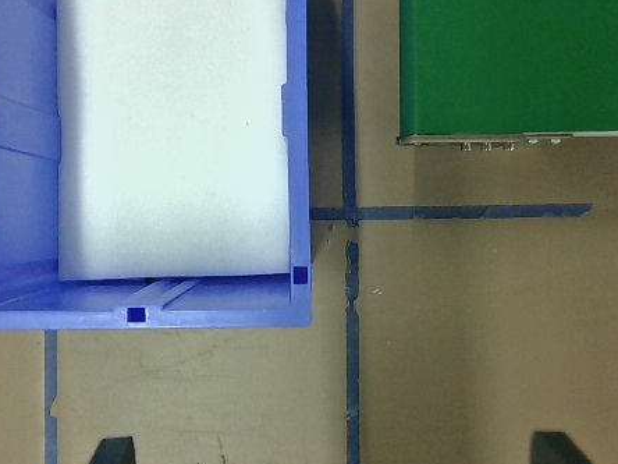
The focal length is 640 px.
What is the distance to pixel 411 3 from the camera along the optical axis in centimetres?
43.5

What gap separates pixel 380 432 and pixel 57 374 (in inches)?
10.31

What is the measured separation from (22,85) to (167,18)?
0.377 ft

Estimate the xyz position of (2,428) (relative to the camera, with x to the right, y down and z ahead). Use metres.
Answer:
(-0.248, 0.159, 0.514)

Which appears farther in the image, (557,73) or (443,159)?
(443,159)

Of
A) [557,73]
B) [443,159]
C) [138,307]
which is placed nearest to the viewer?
[138,307]

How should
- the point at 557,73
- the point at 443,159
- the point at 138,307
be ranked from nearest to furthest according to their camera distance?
the point at 138,307
the point at 557,73
the point at 443,159

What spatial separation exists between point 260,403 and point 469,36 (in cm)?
31.4

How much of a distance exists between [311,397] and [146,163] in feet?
0.728

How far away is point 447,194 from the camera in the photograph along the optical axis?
1.661 ft

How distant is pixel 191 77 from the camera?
0.466 m

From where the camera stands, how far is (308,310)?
36.7 centimetres

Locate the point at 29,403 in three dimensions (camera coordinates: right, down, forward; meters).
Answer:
(-0.225, 0.138, 0.513)

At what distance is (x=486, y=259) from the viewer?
0.508 metres

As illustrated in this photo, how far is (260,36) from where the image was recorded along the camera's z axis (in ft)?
1.522

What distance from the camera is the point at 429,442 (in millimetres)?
513

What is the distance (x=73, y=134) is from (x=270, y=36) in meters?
0.162

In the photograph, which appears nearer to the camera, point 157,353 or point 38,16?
point 38,16

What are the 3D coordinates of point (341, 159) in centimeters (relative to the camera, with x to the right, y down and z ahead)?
(2.6, -5.7, 50.6)

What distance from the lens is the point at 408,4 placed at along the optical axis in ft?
1.432

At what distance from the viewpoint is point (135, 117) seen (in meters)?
0.467

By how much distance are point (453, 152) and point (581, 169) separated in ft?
0.323
